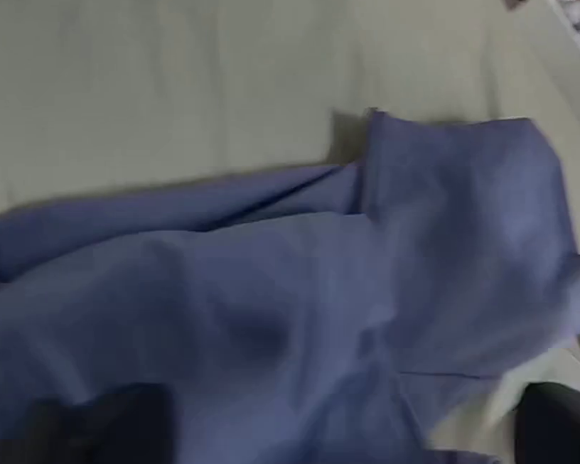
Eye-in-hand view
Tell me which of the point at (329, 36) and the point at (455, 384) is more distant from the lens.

point at (329, 36)

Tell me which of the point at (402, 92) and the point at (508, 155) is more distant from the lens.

point at (402, 92)

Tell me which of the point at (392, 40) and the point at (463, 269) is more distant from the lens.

point at (392, 40)

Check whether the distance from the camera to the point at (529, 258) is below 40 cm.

Yes.

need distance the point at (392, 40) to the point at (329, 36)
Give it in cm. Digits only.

6.7

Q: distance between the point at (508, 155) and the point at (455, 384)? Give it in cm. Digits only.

14.8

